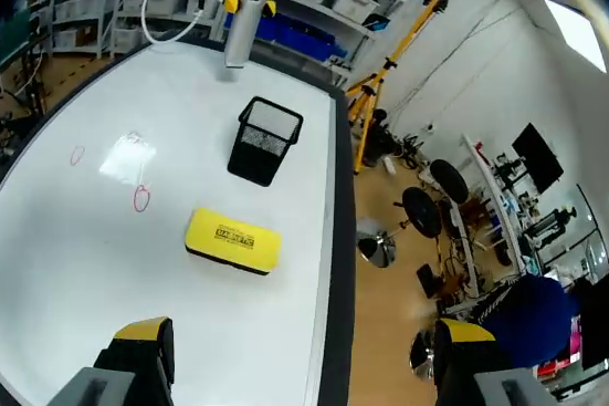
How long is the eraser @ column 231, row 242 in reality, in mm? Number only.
113
